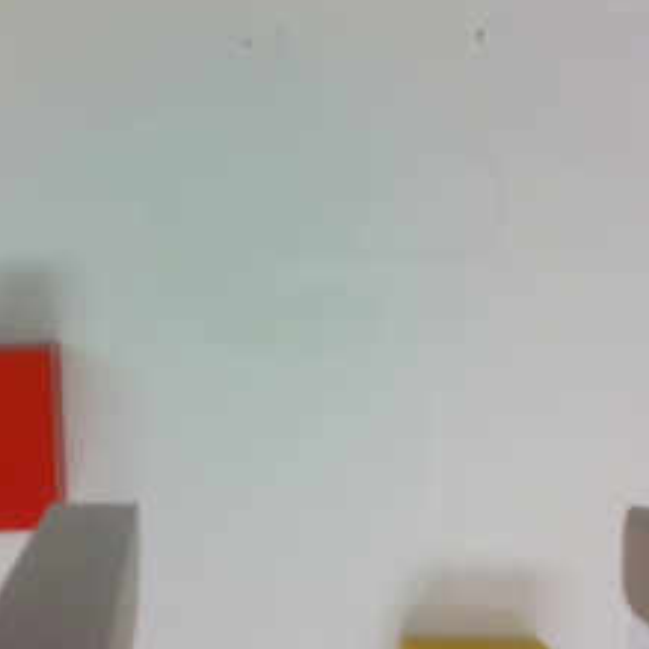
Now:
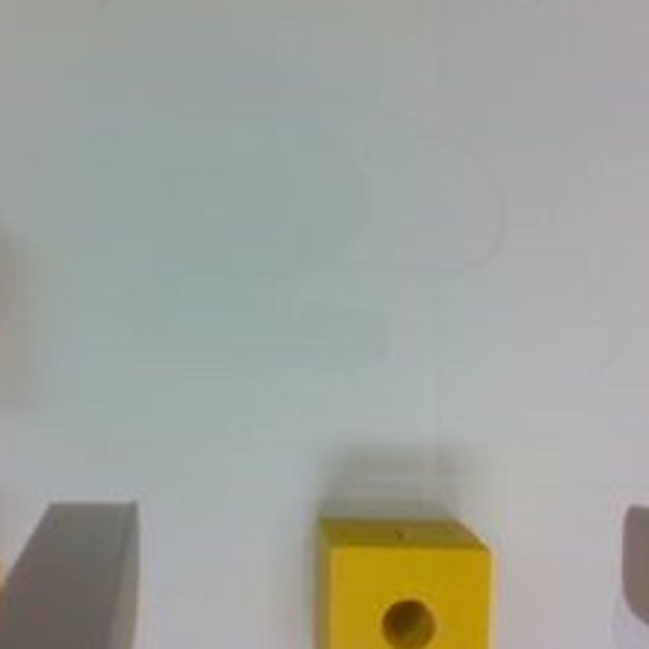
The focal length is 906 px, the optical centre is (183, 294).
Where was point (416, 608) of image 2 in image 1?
out of view
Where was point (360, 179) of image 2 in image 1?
[441, 307]
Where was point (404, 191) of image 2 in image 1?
[484, 319]
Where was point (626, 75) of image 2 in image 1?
out of view
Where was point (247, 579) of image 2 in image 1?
out of view
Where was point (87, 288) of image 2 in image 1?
[176, 413]
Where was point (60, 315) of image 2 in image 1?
[151, 438]
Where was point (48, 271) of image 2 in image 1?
[139, 396]
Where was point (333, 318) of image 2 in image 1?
[415, 441]
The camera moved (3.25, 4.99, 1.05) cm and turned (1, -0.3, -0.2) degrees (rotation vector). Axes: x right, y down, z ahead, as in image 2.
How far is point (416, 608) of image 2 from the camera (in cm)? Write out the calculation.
In image 1: out of view, so can't triangulate
Depth by eye ~ 30.2 cm
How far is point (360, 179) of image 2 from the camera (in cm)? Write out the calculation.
In image 1: (441, 307)
Lens distortion: small
Corrected for the turn = (441, 307) rotated by (-1, 0.3, 0.2) degrees = (446, 324)
Disparity in y = 324 - 179 = 145 px
Pixels from centre = 324 - 294 = 30 px
Depth = (focal length * move down - pixels from centre * move ahead) / disparity = (906 * 4.99 - 30 * 1.05) / 145 = (4520.94 - 31.5) / 145 = 4489.44 / 145 = 31.0 cm
